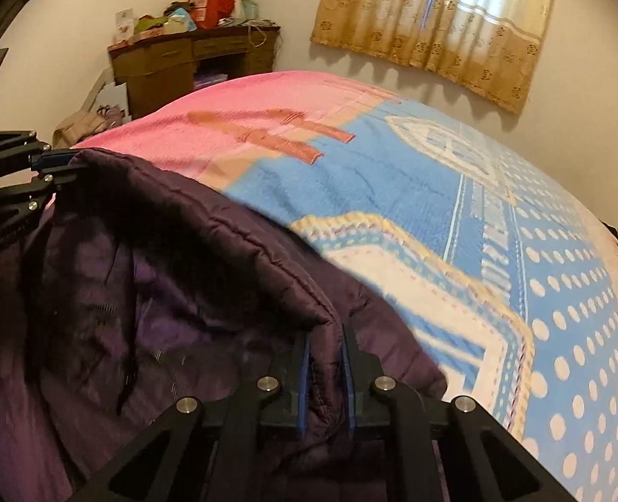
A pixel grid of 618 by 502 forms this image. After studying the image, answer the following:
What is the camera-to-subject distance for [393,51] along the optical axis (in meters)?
1.235

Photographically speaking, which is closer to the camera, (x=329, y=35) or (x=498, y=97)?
(x=498, y=97)

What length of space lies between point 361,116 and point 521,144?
4.698ft

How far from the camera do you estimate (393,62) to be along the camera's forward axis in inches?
51.67

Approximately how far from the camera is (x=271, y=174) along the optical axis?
1.022 ft

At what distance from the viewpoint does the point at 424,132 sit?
53.6cm

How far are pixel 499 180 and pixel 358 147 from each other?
1.117ft

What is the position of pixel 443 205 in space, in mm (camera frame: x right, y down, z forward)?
(185, -65, 328)

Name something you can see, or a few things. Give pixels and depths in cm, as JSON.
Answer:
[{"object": "bed", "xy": [405, 174], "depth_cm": 36.5}]

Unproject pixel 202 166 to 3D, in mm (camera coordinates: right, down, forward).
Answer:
(-138, -110, 309)

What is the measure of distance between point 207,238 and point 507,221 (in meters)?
0.438

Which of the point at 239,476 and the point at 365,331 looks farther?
the point at 365,331

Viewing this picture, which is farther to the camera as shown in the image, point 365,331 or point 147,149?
point 147,149

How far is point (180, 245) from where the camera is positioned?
0.474 ft

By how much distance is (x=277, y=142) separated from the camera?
37.8cm

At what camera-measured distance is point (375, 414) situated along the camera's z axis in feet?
0.196

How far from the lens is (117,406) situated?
10.7 cm

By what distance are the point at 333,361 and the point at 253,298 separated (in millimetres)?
53
